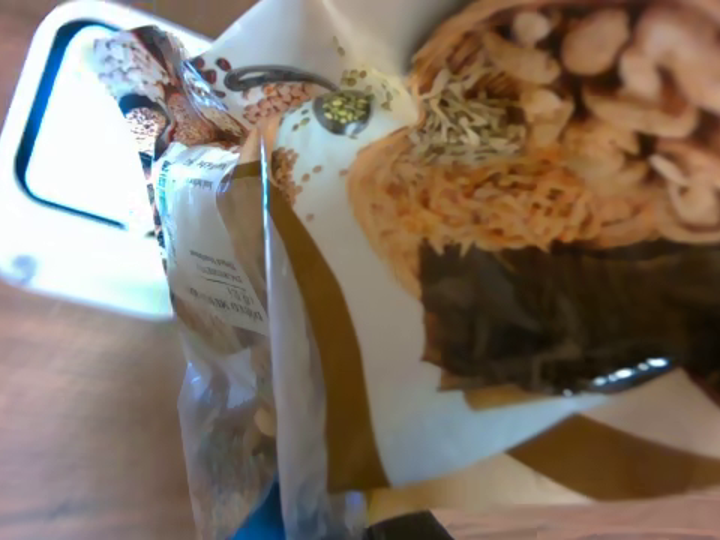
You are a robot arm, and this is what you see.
Estimate how far from the lens the scanner @ (75, 165) is. I need it in cm. Return JSON.
Answer: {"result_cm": 19.9}
Estimate how far from the lens the surface at (45, 488) is. I need it in cm. Return JSON.
Answer: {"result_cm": 22.1}
Estimate how far from the lens the surface at (29, 113) is. I need it in cm. Return JSON.
Answer: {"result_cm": 19.2}
Estimate how far from the lens the surface at (71, 123) is. I need it in cm. Return JSON.
Answer: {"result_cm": 19.8}
Estimate how far from the lens the surface at (48, 419) is. I need it in cm. Return JSON.
Answer: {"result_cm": 22.8}
Estimate how far from the lens the surface at (0, 305) is. I need it in cm. Return JSON.
Answer: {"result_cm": 23.4}
Give me the depth of the surface at (155, 336). I need it in cm. Return JSON.
Answer: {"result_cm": 25.7}
